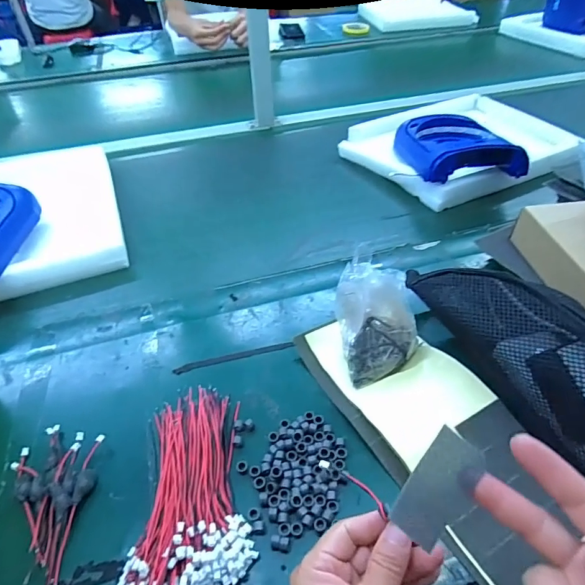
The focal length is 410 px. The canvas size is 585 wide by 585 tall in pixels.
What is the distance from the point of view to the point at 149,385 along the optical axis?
45.7 cm

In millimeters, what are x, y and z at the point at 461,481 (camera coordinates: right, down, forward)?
(92, 103, 224)

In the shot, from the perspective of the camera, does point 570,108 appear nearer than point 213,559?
No

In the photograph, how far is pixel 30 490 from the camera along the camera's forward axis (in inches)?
14.52

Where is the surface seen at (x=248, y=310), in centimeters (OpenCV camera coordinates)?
(-5.7, 2.4, 53.8)

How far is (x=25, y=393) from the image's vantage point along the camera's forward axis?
0.45 metres

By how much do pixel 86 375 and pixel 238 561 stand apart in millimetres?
269

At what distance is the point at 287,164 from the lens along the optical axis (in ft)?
2.81

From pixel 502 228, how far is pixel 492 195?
0.15m

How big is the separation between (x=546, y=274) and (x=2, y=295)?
67.9 cm

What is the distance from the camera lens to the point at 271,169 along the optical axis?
84.9cm

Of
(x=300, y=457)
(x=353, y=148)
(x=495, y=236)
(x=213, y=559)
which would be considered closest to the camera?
(x=213, y=559)

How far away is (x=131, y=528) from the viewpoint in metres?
0.35

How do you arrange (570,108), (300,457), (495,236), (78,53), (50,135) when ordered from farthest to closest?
(50,135), (78,53), (570,108), (495,236), (300,457)

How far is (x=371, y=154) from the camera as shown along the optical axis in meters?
0.78

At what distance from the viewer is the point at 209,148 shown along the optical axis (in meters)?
0.91

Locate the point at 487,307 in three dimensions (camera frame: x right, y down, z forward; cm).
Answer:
(20.1, 1.6, 42.4)

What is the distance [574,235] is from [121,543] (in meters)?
0.55

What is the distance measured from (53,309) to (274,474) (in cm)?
38.4

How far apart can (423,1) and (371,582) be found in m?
1.77

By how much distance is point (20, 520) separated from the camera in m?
0.36

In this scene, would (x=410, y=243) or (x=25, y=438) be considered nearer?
(x=25, y=438)

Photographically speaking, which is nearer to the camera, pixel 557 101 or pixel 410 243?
pixel 410 243
